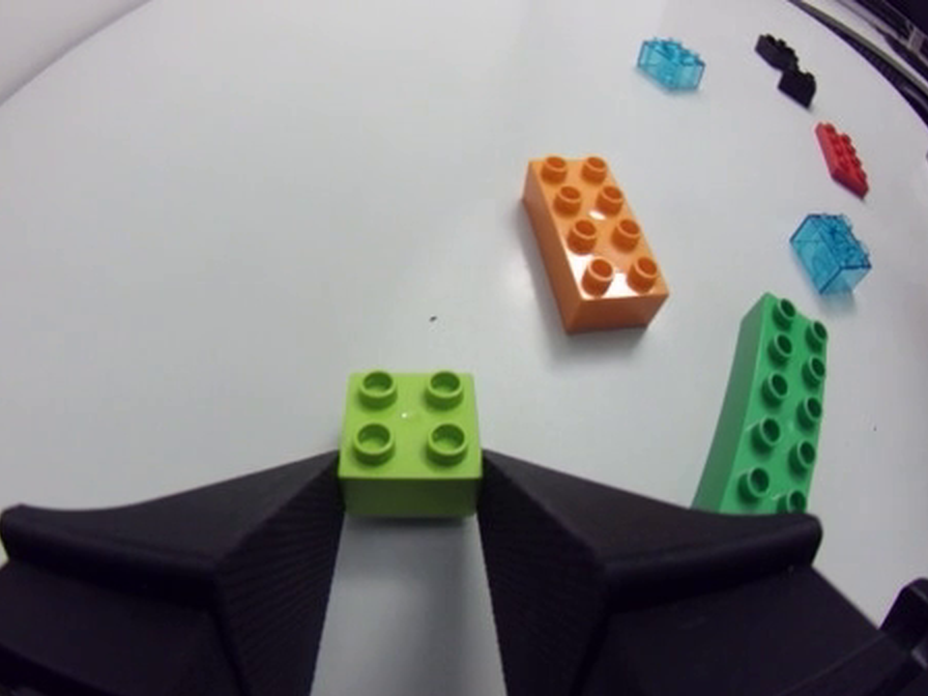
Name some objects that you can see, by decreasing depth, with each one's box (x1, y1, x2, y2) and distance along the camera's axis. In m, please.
- transparent blue toy brick: [638, 39, 704, 91], 0.214 m
- orange toy brick: [522, 155, 669, 334], 0.132 m

